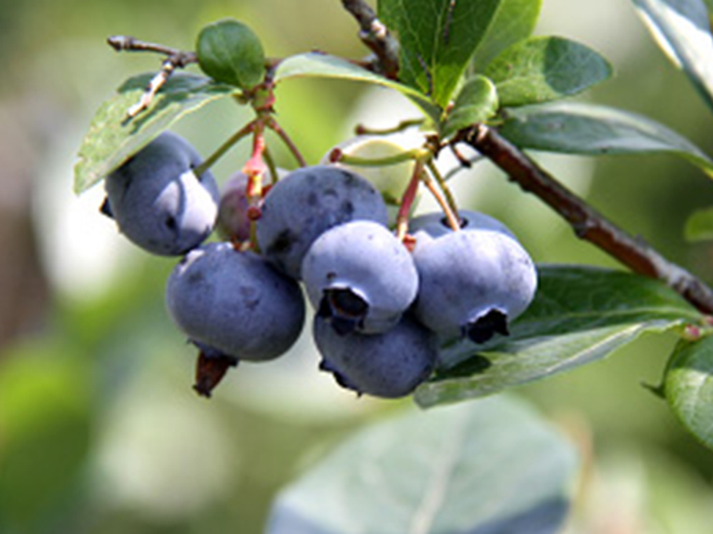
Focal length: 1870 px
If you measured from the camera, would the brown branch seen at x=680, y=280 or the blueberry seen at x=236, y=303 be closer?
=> the blueberry
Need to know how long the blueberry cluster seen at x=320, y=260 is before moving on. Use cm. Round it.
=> 4 cm
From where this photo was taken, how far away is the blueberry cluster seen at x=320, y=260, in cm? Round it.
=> 18 cm
